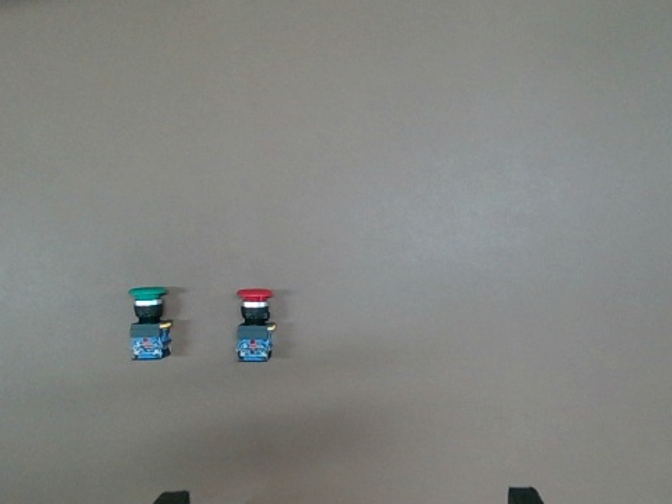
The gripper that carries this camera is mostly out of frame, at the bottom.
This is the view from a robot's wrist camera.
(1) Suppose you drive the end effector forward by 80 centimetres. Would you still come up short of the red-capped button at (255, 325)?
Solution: no
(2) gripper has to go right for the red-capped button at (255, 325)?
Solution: no
